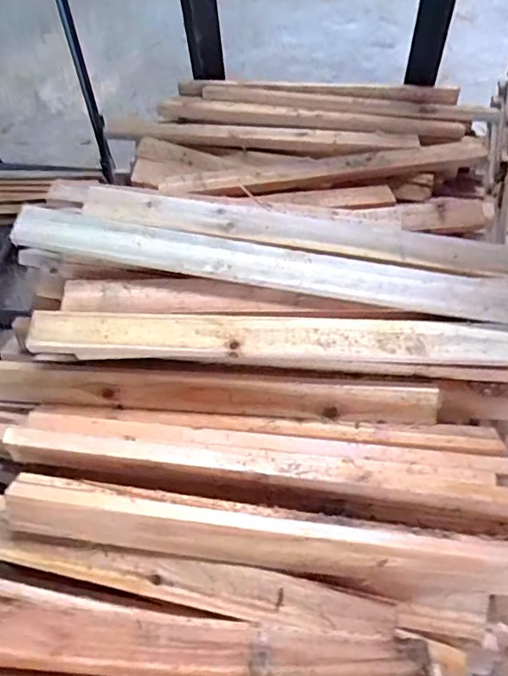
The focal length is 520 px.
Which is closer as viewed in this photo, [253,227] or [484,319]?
[484,319]

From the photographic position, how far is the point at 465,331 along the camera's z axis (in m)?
0.548

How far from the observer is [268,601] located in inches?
18.21

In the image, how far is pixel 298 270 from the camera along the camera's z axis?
1.817 ft

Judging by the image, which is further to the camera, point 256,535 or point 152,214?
point 152,214

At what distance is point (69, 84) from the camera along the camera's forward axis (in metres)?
2.193

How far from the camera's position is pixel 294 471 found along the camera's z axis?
1.586 ft

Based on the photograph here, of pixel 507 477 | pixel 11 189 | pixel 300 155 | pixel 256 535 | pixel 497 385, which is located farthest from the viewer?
pixel 11 189

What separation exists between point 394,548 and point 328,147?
608 millimetres

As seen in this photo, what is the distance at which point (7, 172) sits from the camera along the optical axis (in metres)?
1.725

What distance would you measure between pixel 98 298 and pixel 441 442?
15.47 inches

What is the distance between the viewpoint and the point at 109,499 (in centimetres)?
46.6

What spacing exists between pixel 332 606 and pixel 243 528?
0.105m

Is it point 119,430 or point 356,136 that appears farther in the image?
point 356,136

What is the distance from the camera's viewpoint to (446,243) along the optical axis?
23.92 inches

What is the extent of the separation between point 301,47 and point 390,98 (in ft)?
5.889

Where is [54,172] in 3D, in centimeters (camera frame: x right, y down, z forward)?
(-66.8, -55.7, 177.2)

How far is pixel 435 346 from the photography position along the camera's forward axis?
0.541 m

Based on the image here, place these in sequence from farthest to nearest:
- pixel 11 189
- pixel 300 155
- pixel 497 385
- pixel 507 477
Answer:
pixel 11 189 → pixel 300 155 → pixel 497 385 → pixel 507 477

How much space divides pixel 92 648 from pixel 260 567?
5.78 inches

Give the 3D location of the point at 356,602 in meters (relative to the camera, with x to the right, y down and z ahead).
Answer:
(0.091, 0.233, 0.461)

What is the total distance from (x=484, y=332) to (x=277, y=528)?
0.295m

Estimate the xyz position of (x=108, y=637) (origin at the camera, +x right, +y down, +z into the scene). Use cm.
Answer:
(-11.6, 23.9, 42.5)
